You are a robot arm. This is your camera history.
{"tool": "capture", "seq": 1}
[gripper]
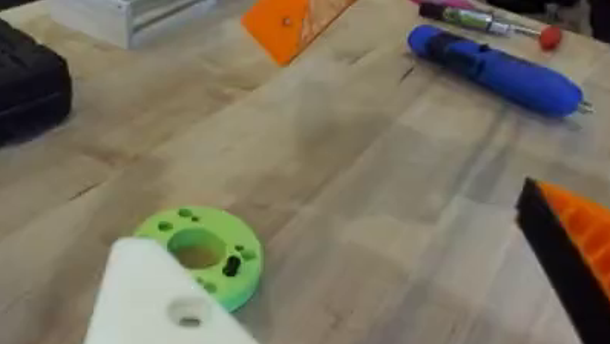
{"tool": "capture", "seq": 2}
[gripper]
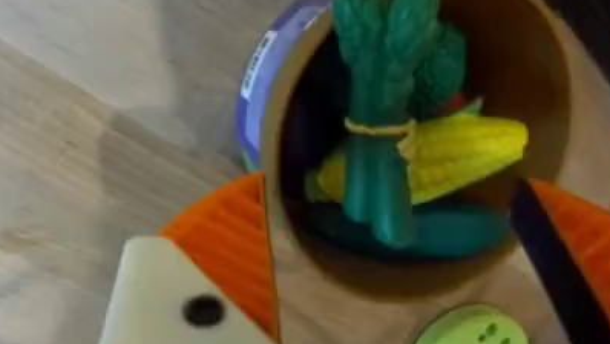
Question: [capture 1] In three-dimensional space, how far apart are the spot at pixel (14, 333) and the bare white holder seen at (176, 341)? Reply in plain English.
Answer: In the real scene, the spot at pixel (14, 333) and the bare white holder seen at (176, 341) are separated by 259 millimetres, point to point.

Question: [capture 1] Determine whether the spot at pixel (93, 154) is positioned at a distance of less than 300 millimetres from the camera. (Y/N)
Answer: N

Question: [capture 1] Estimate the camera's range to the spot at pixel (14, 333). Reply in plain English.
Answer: Looking through the camera, the spot at pixel (14, 333) is about 306 millimetres away.

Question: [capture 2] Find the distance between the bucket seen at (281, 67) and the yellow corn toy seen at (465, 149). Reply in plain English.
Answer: The vector from the bucket seen at (281, 67) to the yellow corn toy seen at (465, 149) has a length of 81 millimetres.

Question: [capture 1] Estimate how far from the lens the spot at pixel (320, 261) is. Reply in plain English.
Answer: The image puts the spot at pixel (320, 261) at a depth of 399 millimetres.

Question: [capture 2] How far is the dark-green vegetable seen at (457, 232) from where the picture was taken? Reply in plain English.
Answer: The dark-green vegetable seen at (457, 232) has a depth from the camera of 253 millimetres.

